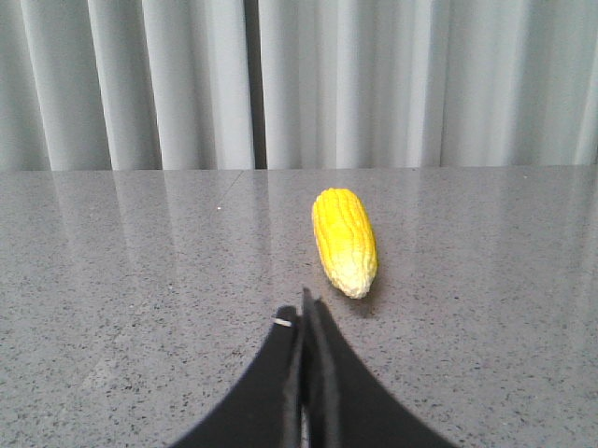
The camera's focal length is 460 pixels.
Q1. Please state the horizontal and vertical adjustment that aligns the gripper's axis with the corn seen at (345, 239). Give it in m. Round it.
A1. right 0.03, down 0.07

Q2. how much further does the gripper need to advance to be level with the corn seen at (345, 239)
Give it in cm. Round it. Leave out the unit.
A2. 23

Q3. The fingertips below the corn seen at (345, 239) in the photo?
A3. yes

